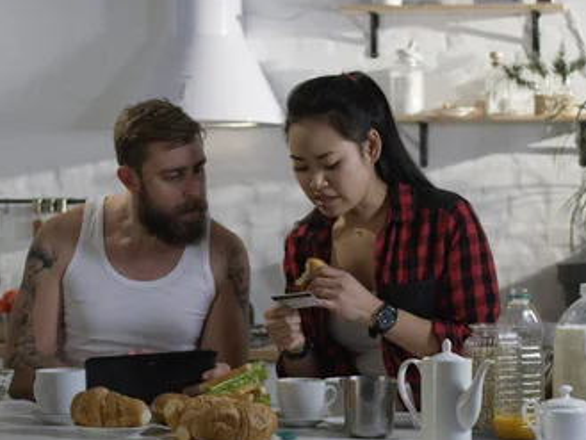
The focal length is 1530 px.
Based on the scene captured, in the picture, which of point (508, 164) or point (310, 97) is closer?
point (310, 97)

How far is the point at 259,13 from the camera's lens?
578cm

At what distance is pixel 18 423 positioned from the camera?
2927 millimetres

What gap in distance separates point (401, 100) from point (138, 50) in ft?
3.45

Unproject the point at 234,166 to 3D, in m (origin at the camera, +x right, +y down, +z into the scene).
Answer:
(-0.22, -0.20, 5.80)

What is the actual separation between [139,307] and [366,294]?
59cm

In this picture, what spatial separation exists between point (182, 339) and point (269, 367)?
167 centimetres

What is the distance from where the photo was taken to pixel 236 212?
579cm

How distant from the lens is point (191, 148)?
11.7ft

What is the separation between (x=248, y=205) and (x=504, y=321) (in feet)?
10.0

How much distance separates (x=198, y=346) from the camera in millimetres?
3623

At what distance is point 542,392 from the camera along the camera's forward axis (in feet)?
9.12

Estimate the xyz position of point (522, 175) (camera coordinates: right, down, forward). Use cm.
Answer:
(85, -16, 564)

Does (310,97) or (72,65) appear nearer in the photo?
(310,97)

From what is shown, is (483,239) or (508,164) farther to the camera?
(508,164)

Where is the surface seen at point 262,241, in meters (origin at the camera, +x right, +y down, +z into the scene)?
(-0.11, 0.08, 5.77)

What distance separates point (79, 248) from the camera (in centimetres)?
363

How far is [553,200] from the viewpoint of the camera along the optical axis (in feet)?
18.5

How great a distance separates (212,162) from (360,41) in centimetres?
72

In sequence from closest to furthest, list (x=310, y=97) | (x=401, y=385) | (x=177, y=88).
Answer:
(x=401, y=385)
(x=310, y=97)
(x=177, y=88)

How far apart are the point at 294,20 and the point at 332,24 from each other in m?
0.14

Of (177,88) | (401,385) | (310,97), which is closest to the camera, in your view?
(401,385)

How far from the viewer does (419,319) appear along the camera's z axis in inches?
129
